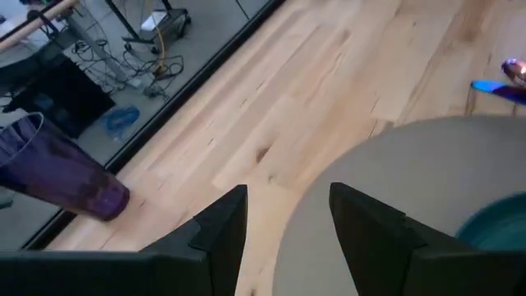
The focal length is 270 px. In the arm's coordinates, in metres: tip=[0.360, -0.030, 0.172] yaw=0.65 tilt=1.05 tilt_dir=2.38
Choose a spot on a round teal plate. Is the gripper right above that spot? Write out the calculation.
Round teal plate: at (491, 231)
Where the gripper would land: (332, 289)
Gap right in the image: about 0.135 m
Gap up in the image: about 0.028 m
Image right, in the arm's axes = (cos(yaw), sin(yaw)) = (cos(0.65), sin(0.65)) = (0.796, 0.605)
Image up, in the arm's axes = (-sin(yaw), cos(yaw)) = (-0.605, 0.796)
Move = gap right * image right + gap up * image up = 0.135 * (0.796, 0.605) + 0.028 * (-0.605, 0.796) = (0.091, 0.104) m
New position = tip + move = (0.360, -0.030) + (0.091, 0.104) = (0.451, 0.074) m
Distance to move = sqrt(0.091^2 + 0.104^2) = 0.138 m
Lined up (within 0.02 m)? 0.138 >= 0.02, so no
